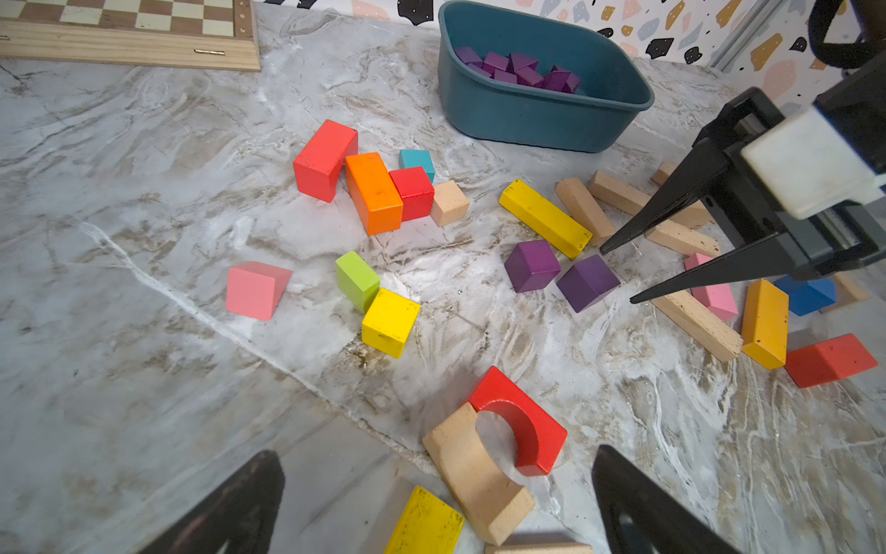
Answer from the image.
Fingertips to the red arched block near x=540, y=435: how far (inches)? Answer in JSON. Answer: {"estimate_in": 4.3}
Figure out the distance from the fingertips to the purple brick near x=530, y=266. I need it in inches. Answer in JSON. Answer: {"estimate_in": 6.9}
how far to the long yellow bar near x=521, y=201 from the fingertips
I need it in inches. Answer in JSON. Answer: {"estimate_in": 9.9}
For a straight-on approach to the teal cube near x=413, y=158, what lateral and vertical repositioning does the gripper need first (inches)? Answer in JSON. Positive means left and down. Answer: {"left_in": 0.9, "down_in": -2.2}
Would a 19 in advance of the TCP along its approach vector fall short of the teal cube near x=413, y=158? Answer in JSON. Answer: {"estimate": false}
